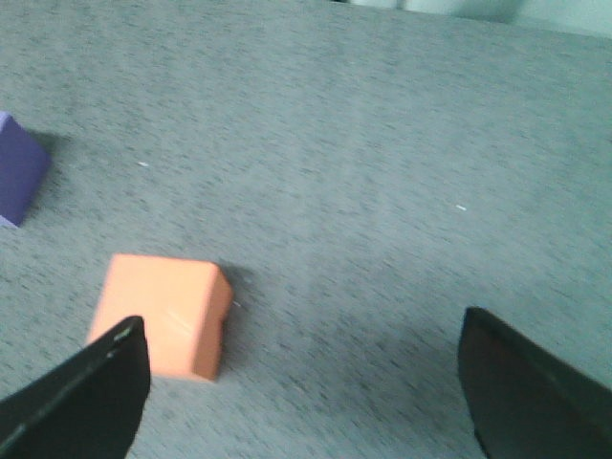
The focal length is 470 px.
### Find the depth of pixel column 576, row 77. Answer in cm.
About 39.6 cm from the camera.

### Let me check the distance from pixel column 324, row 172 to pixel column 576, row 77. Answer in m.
Somewhere around 0.229 m.

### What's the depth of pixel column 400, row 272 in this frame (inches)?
12.9 in.

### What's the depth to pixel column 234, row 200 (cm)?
About 35.2 cm.

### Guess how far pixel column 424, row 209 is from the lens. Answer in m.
Roughly 0.348 m from the viewpoint.

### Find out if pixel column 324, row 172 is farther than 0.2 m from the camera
Yes

